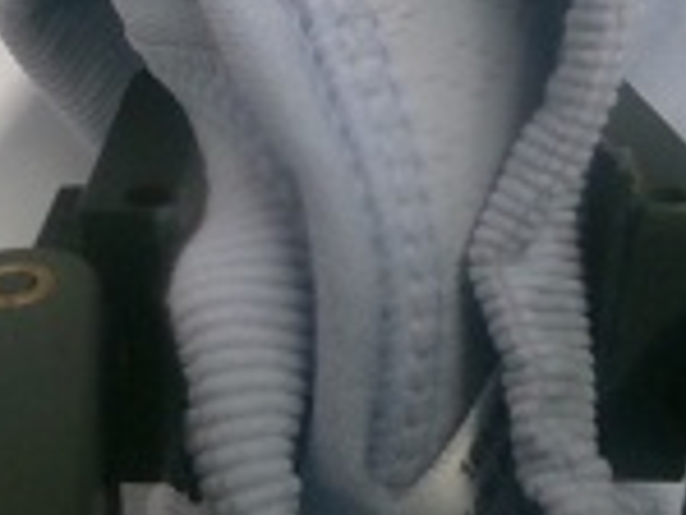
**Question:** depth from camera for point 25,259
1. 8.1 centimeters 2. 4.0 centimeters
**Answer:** 1

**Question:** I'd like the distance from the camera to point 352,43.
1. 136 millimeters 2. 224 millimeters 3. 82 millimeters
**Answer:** 3

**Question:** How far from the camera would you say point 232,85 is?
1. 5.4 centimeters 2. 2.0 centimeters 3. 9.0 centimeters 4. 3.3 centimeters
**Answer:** 3

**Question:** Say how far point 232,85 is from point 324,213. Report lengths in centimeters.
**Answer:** 1.7 centimeters

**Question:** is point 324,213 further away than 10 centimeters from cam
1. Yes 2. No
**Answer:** 2

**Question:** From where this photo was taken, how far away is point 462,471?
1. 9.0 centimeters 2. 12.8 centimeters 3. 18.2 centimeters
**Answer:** 1

